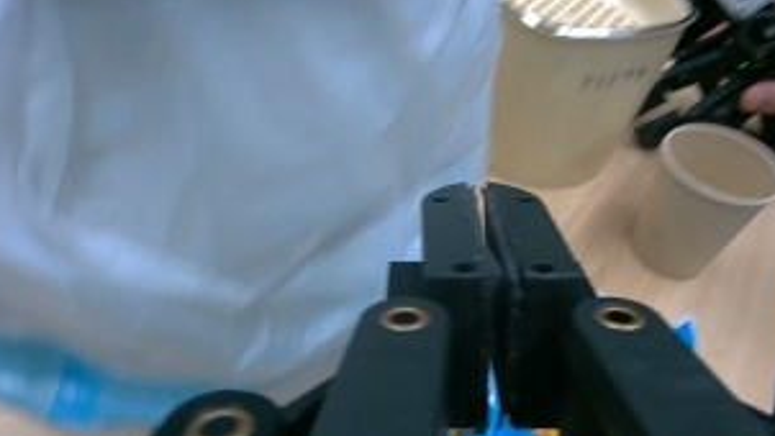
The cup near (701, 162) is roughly 7 centimeters across.
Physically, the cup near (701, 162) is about 10 centimeters in length.
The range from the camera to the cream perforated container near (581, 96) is 36 centimeters.
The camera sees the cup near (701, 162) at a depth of 38 centimeters.
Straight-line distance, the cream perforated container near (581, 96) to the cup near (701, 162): 10 centimeters.
